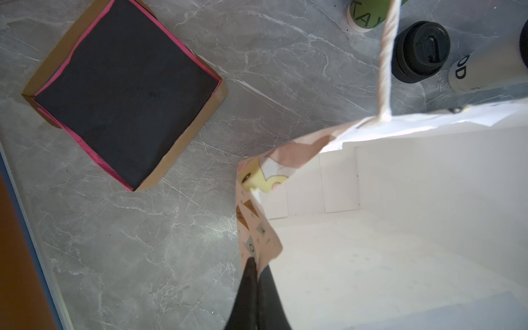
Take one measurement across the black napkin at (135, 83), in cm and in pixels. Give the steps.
True span ≈ 19.3 cm
Endpoints: (85, 141), (172, 41)
Span in the image = √((172 - 85)² + (141 - 41)²) = 133 px
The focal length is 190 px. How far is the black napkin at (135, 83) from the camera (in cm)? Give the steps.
Distance from the camera = focal length × true span / span in the image = 190 × 19.3 / 133 = 27.6 cm
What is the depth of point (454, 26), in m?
0.35
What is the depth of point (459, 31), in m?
0.35
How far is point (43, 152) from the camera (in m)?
0.31
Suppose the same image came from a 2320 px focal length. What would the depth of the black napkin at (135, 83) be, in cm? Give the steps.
Distance from the camera = focal length × true span / span in the image = 2320 × 19.3 / 133 = 336.7 cm
